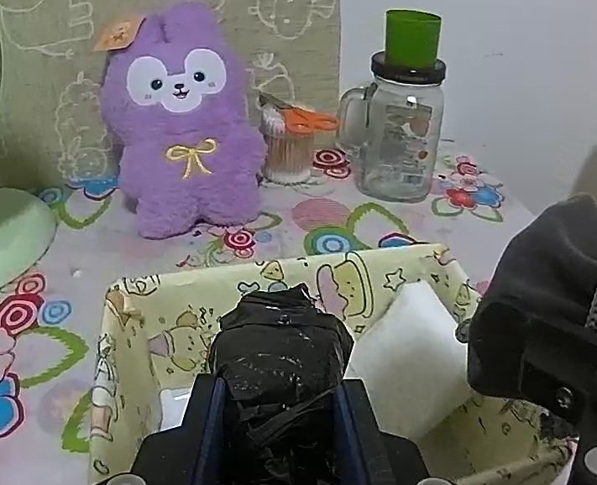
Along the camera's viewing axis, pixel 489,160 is 27.4 in out.
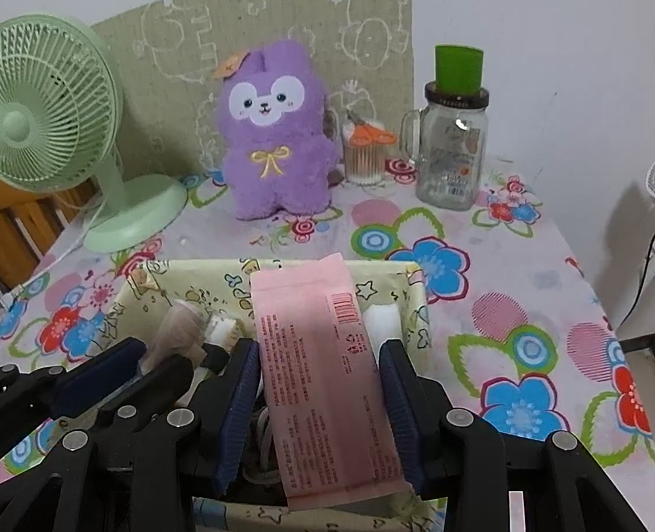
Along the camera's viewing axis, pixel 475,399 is 9.3 in out.
